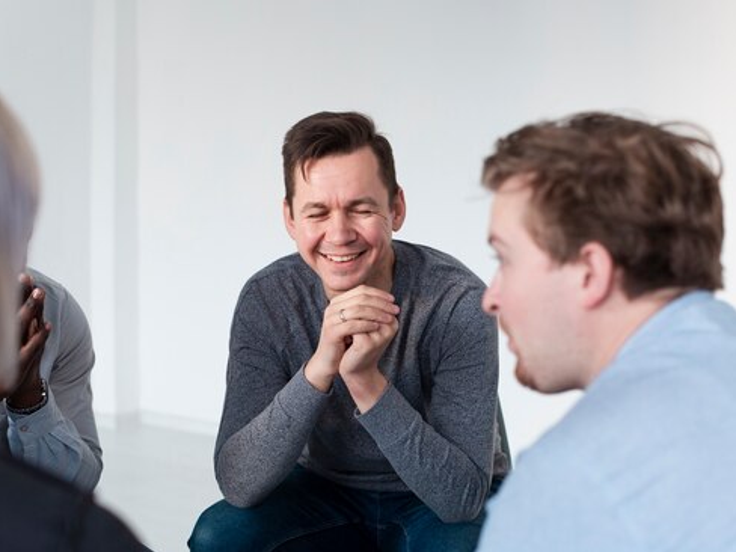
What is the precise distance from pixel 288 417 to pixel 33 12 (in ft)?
11.7

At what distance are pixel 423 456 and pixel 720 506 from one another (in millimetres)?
1035

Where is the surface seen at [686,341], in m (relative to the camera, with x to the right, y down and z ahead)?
(0.32, 0.07, 1.26)

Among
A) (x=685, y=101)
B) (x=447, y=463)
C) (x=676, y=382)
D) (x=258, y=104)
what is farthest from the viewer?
(x=258, y=104)

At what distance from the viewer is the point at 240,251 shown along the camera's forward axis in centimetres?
514

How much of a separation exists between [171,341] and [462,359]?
10.8 ft

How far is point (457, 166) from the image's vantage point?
4.50m

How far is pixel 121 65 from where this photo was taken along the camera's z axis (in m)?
5.37

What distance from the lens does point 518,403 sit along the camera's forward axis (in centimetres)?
448

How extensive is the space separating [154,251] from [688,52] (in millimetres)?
2492

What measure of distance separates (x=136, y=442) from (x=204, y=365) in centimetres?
42

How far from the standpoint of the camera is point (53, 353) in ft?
7.36

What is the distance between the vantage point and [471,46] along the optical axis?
443 centimetres

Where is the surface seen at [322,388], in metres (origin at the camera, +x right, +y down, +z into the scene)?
(-0.08, 0.19, 2.19)

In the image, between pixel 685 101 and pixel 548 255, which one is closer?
pixel 548 255

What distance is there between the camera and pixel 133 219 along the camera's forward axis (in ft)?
18.0

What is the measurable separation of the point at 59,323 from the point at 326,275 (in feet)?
1.59

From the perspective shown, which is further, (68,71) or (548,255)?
(68,71)

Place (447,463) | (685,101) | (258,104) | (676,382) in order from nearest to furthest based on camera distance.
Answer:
(676,382) < (447,463) < (685,101) < (258,104)

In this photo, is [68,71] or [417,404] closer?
[417,404]

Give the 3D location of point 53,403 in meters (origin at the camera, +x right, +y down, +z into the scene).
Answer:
(-0.51, 0.21, 2.07)

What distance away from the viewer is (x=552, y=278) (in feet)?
4.47

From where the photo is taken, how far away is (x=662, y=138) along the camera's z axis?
55.3 inches
